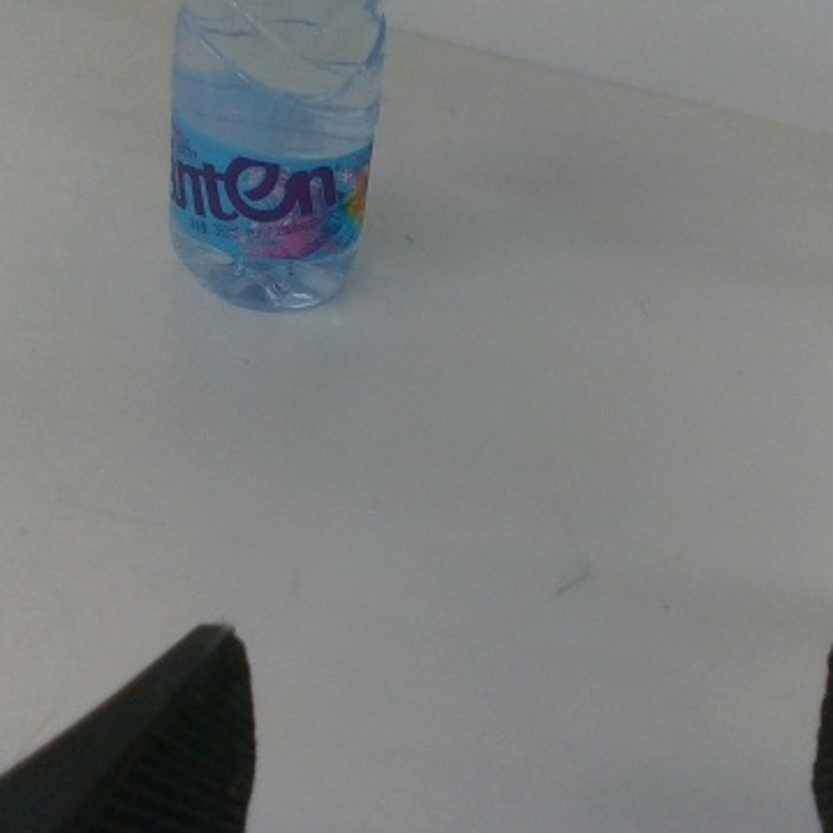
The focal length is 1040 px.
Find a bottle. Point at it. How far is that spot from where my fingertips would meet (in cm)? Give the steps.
Where the fingertips would meet: pixel (547, 693), depth ≈ 11.9 cm
Bottle: pixel (281, 59), depth ≈ 32.0 cm
Ahead = object depth − fingertip depth = 32.0 − 11.9 = 20.1 cm
Right of the fingertips ≈ -7.0 cm
Down from the fingertips ≈ -14.0 cm
Total distance = √(ahead² + right² + down²) = √(20.1² + (-7.0)² + (-14.0)²) = 25.5 cm
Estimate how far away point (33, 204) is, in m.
0.384
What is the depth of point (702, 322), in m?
0.426
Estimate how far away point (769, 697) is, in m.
0.291
